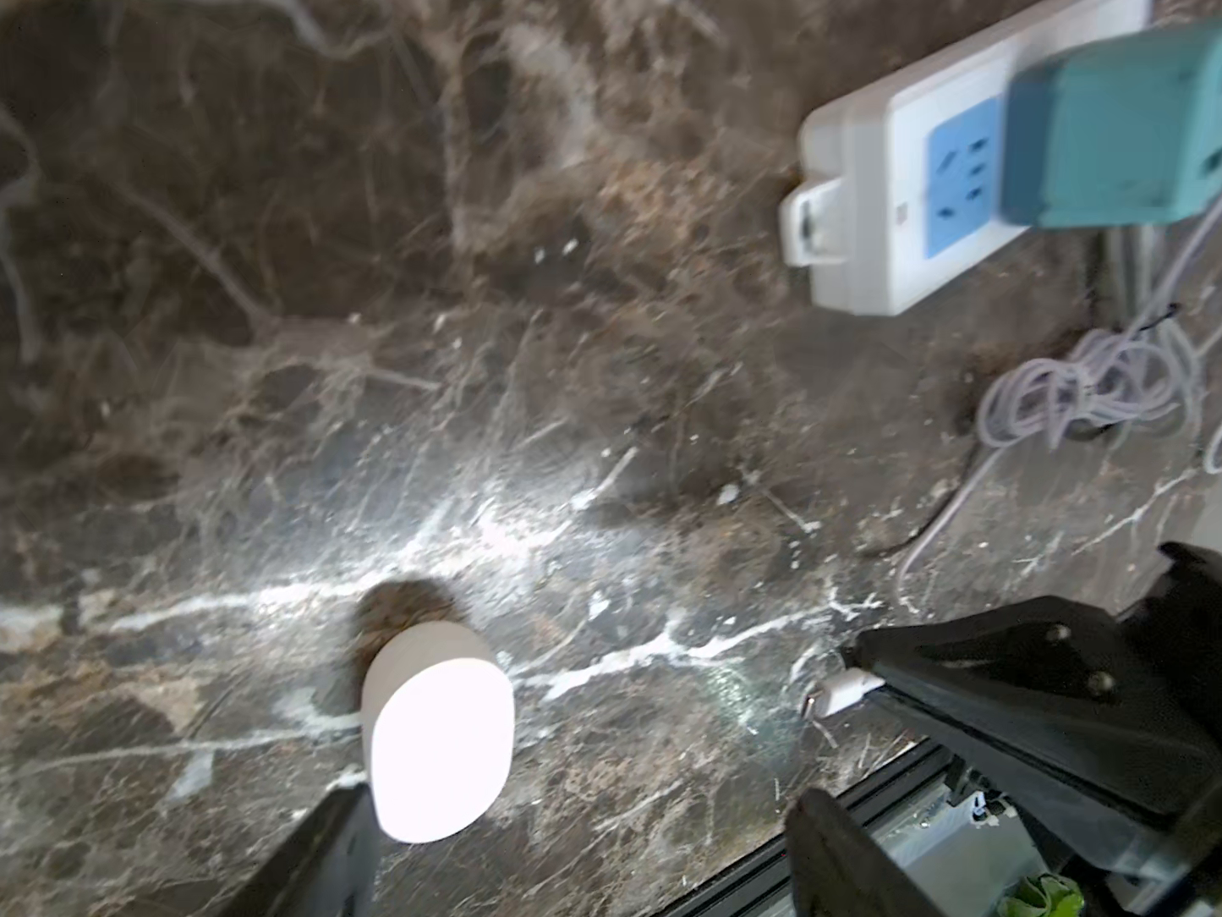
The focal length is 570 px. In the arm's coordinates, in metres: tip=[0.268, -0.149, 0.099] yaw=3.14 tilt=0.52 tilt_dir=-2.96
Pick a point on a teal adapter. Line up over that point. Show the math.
Teal adapter: pixel (1127, 114)
Going straight down, the gripper lands at: (432, 580)
Gap right in the image ≈ 0.174 m
Gap up in the image ≈ 0.113 m
Image right, in the arm's axes = (cos(yaw), sin(yaw)) = (cos(3.14), sin(3.14)) = (-1.000, 0.002)
Image up, in the arm's axes = (-sin(yaw), cos(yaw)) = (-0.002, -1.000)
Move = gap right × image right + gap up × image up = 0.174 × (-1.000, 0.002) + 0.113 × (-0.002, -1.000) = (-0.174, -0.113) m
Goal = tip + move = (0.268, -0.149) + (-0.174, -0.113) = (0.094, -0.262) m
Distance to move = √((-0.174)² + (-0.113)²) = 0.207 m
Lined up already (within 0.02 m)? 0.207 ≥ 0.02, so no
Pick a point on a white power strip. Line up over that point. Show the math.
White power strip: pixel (890, 220)
Going straight down, the gripper lands at: (432, 580)
Gap right in the image ≈ 0.132 m
Gap up in the image ≈ 0.090 m
Image right, in the arm's axes = (cos(yaw), sin(yaw)) = (cos(3.14), sin(3.14)) = (-1.000, 0.002)
Image up, in the arm's axes = (-sin(yaw), cos(yaw)) = (-0.002, -1.000)
Move = gap right × image right + gap up × image up = 0.132 × (-1.000, 0.002) + 0.090 × (-0.002, -1.000) = (-0.132, -0.090) m
Goal = tip + move = (0.268, -0.149) + (-0.132, -0.090) = (0.136, -0.239) m
Distance to move = √((-0.132)² + (-0.090)²) = 0.160 m
Lined up already (within 0.02 m)? 0.160 ≥ 0.02, so no
